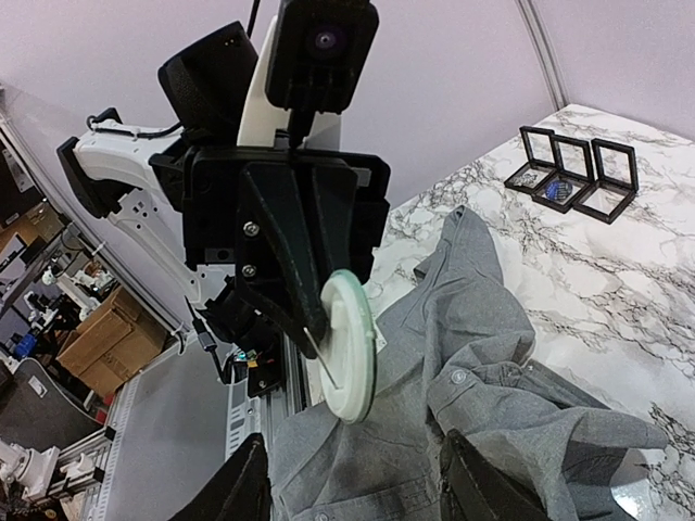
**Suppose someone at the camera is told the small round grey button seen at 459,375 is rightward of the pale round disc seen at 349,346. Were they told the truth?**
yes

**If you ran a tape measure from the lens to each object, which of the small round grey button seen at 459,375 or the pale round disc seen at 349,346 would give the larger reading?**
the small round grey button

**If the image were flipped vertically, which would be further left, the pale round disc seen at 349,346 or the small round grey button seen at 459,375?**
the pale round disc

**After exchanging the positions of the small round grey button seen at 459,375 and the pale round disc seen at 349,346, would the camera see the pale round disc seen at 349,346 as the nearer of the two?**
no

